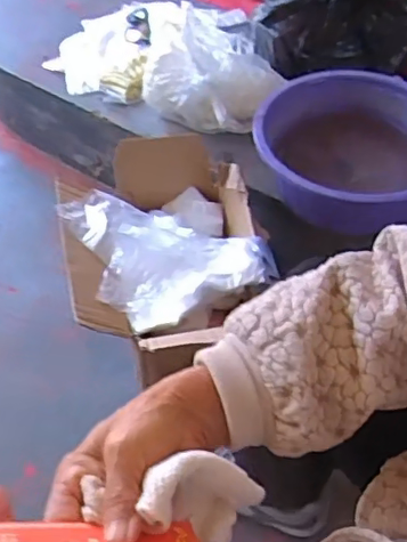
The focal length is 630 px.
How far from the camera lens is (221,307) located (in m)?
0.879

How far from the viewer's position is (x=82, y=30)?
1.283 m

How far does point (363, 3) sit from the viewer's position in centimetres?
116.1

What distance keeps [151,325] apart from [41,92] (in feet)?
1.970

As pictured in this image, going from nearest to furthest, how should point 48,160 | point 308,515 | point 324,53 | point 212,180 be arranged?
point 308,515 → point 212,180 → point 324,53 → point 48,160

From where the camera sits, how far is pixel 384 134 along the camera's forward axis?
105.6cm

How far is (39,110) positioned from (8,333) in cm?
43.9

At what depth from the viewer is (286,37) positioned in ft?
3.599

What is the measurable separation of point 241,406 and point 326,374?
2.38 inches

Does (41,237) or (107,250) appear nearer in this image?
(107,250)

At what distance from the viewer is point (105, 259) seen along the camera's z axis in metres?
0.860

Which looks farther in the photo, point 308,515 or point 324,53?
point 324,53

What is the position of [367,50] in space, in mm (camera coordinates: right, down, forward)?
(302, -404, 1156)

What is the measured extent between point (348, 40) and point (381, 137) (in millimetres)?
209

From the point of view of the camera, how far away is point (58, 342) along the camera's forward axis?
3.377 ft

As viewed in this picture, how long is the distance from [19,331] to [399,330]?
2.510 ft

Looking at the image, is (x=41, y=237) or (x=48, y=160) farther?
(x=48, y=160)

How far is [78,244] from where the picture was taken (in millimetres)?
845

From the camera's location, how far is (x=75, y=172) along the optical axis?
125.5 cm

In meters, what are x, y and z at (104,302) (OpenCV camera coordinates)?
(-0.124, 0.040, 0.798)

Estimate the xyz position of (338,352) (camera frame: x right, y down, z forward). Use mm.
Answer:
(90, 54, 419)

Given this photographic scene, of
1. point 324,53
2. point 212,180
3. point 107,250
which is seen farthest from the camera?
point 324,53

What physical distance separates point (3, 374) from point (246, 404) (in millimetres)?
668
